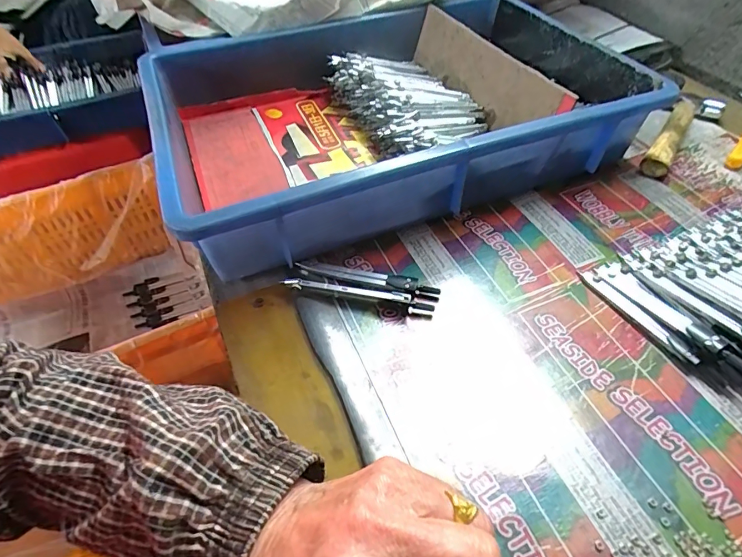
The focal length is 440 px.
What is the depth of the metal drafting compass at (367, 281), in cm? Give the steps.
Endpoints: (294, 266), (439, 290)
Actual size: about 11.6 cm
Size in pixels = sqrt((439 - 294)^2 + (290 - 266)^2) = 147 px
Distance from the camera = focal length * actual size / size in pixels = 440 * 11.6 / 147 = 34.7 cm
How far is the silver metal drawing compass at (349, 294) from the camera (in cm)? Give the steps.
Endpoints: (283, 280), (434, 313)
Actual size: about 11.6 cm
Size in pixels = sqrt((434 - 283)^2 + (313 - 280)^2) = 155 px
Distance from the camera = focal length * actual size / size in pixels = 440 * 11.6 / 155 = 32.9 cm
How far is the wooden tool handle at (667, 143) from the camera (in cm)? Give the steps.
Endpoints: (691, 100), (648, 177)
Actual size: about 9.0 cm
Size in pixels = sqrt((691 - 648)^2 + (177 - 100)^2) = 88 px
Distance from the camera = focal length * actual size / size in pixels = 440 * 9.0 / 88 = 45.0 cm
